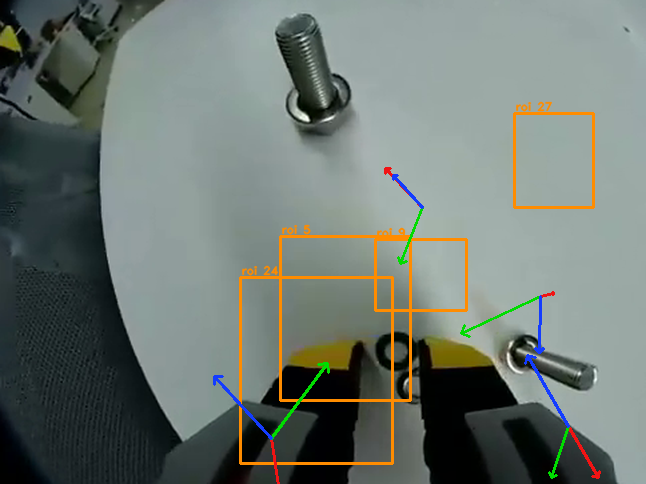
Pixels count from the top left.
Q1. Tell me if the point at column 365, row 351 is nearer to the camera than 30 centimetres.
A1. yes

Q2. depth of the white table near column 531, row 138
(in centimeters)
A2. The depth is 12.5 centimetres.

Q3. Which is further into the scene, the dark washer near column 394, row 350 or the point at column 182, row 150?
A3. The point at column 182, row 150 is more distant.

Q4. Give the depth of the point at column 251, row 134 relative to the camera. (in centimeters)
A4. Looks like 16.6 centimetres.

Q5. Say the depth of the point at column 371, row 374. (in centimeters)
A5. Roughly 12.4 centimetres.

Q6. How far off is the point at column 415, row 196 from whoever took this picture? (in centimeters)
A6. The depth is 13.5 centimetres.

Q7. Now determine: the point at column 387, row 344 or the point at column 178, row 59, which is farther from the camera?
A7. I'd go with the point at column 178, row 59.

